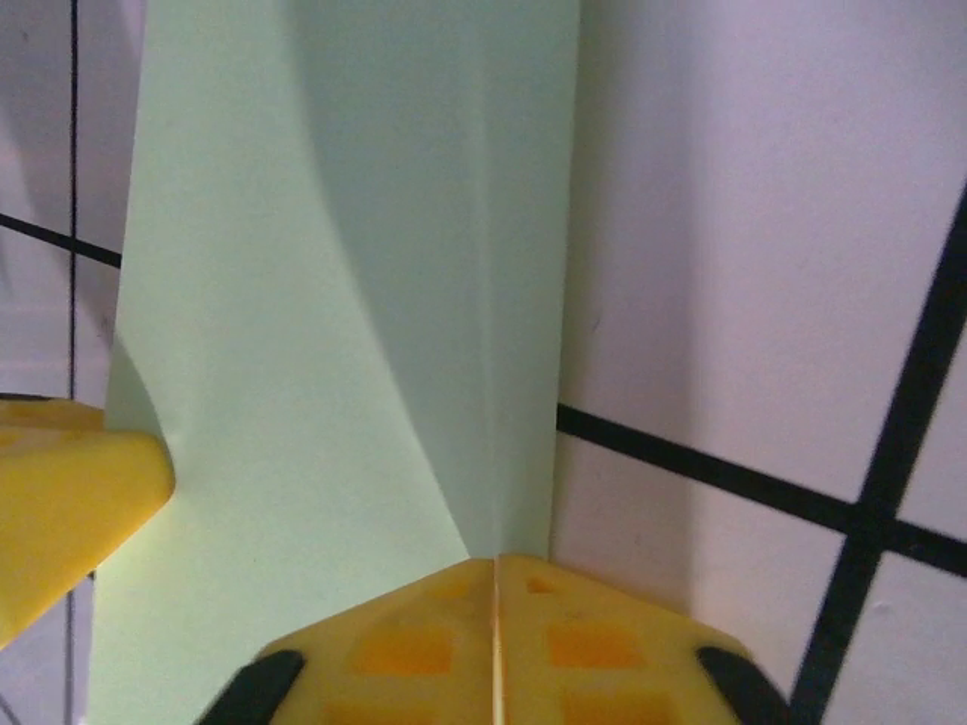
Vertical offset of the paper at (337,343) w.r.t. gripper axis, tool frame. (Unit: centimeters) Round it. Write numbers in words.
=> three centimetres up
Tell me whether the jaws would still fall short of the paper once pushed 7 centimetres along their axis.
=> no
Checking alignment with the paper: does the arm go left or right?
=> left
